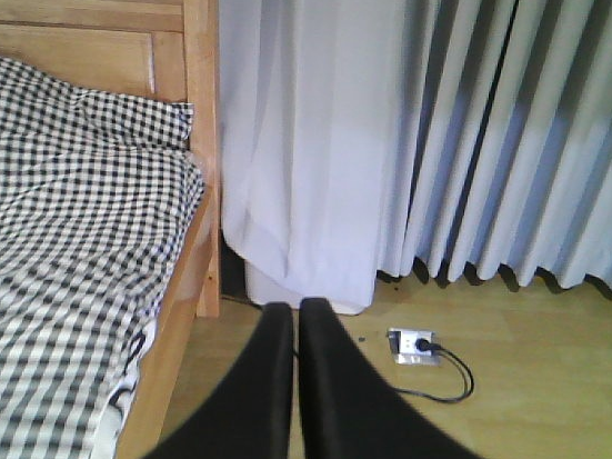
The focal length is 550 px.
> how far is the spot at [433, 452] from the spot at [434, 398] in real life
In cm, please. Roughly is fine.
134
> What's nearer the camera in this picture, the spot at [434, 398] or the spot at [363, 389]?
spot at [363, 389]
> So how far away from us is the spot at [244, 323] in this picture, in cm? Roughly is fine.
148
> Tell me the distance from the viewpoint to the spot at [433, 452]. In cm, please. Roughly is fine.
7
